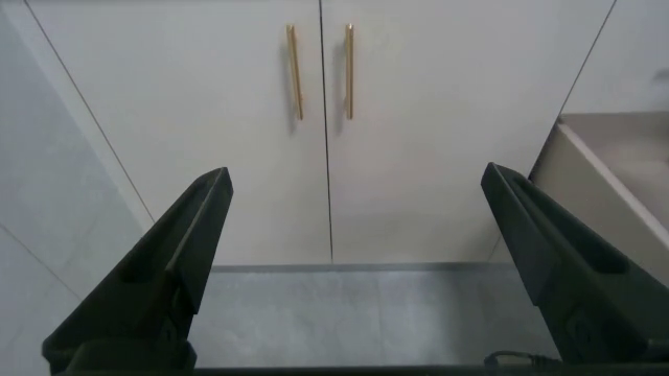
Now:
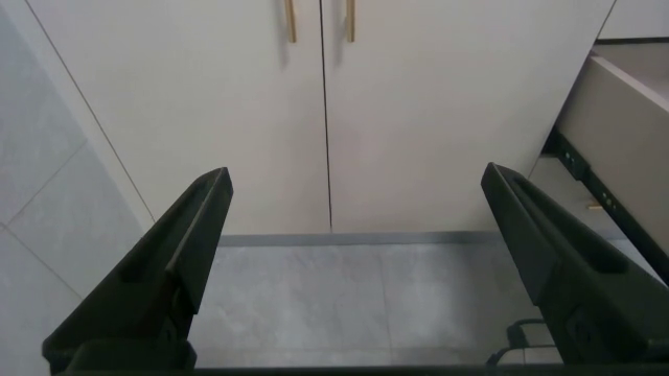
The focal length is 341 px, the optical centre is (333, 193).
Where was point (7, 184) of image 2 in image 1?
[56, 241]
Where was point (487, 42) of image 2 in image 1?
[466, 115]
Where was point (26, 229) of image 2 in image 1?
[70, 277]
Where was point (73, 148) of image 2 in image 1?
[105, 200]
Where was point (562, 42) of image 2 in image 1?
[531, 114]
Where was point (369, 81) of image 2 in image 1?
[365, 145]
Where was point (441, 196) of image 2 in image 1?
[430, 233]
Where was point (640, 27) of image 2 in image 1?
[596, 103]
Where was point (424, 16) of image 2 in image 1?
[412, 96]
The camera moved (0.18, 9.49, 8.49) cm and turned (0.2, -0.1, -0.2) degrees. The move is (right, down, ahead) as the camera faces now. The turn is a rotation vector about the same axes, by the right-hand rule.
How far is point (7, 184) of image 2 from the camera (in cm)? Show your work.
In image 1: (56, 241)
Lens distortion: too large to triangulate
Depth ~ 47.5 cm
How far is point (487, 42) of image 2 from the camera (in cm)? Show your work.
In image 1: (466, 115)
Lens distortion: small
Corrected for the turn = (466, 115) rotated by (-0.2, 0.1, 0.2) degrees = (467, 117)
Shift in y = 117 - 42 = 75 px
Pixels from centre = 117 - 193 = -76 px
Depth = (focal length * move down - pixels from centre * move ahead) / shift = (341 * 9.49 - (-76) * 8.49) / 75 = (3236.09 - (-645.24)) / 75 = 3881.33 / 75 = 51.8 cm
